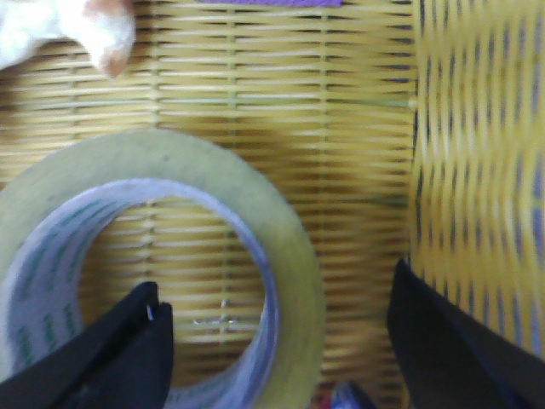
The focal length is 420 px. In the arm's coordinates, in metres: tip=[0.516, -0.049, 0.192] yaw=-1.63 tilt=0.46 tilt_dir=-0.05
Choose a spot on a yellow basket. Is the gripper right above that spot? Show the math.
Yellow basket: at (318, 94)
Where the gripper would land: (280, 304)
Offset right in the image ≈ 0.018 m
Offset up in the image ≈ 0.079 m
Image right, in the arm's axes = (cos(yaw), sin(yaw)) = (cos(-1.63), sin(-1.63)) = (-0.059, -0.998)
Image up, in the arm's axes = (-sin(yaw), cos(yaw)) = (0.998, -0.059)
Move = offset right · image right + offset up · image up = 0.018 · (-0.059, -0.998) + 0.079 · (0.998, -0.059) = (0.078, -0.023) m
Goal = tip + move = (0.516, -0.049) + (0.078, -0.023) = (0.594, -0.072) m
Length of the move = √(0.078² + (-0.023)²) = 0.081 m
Lined up (within 0.02 m)? 0.081 ≥ 0.02, so no
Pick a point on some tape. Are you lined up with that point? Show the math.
Tape: at (55, 208)
Where the gripper would land: (280, 304)
Offset right in the image ≈ -0.066 m
Offset up in the image ≈ 0.030 m
Image right, in the arm's axes = (cos(yaw), sin(yaw)) = (cos(-1.63), sin(-1.63)) = (-0.059, -0.998)
Image up, in the arm's axes = (-sin(yaw), cos(yaw)) = (0.998, -0.059)
Move = offset right · image right + offset up · image up = -0.066 · (-0.059, -0.998) + 0.030 · (0.998, -0.059) = (0.034, 0.064) m
Goal = tip + move = (0.516, -0.049) + (0.034, 0.064) = (0.550, 0.015) m
Length of the move = √(0.034² + 0.064²) = 0.072 m
Lined up (within 0.02 m)? 0.072 ≥ 0.02, so no
